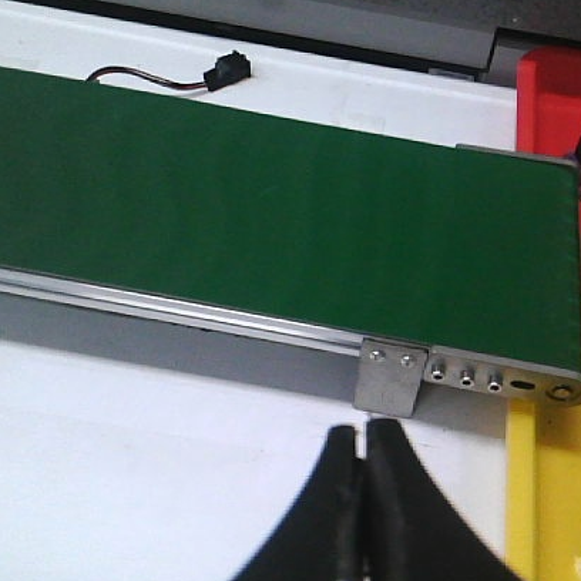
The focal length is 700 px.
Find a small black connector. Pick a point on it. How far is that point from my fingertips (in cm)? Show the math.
Where the fingertips would meet: at (376, 477), depth ≈ 11.7 cm
Small black connector: at (231, 67), depth ≈ 56.0 cm
Forward = object depth − fingertip depth = 56.0 − 11.7 = 44.3 cm
Right of the fingertips ≈ -10.4 cm
Down from the fingertips ≈ -20.5 cm
Straight-line distance = √(forward² + right² + down²) = √(44.3² + (-10.4)² + (-20.5)²) = 49.9 cm
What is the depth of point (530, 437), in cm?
36.3
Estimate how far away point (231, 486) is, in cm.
36.5
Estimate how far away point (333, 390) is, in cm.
40.5
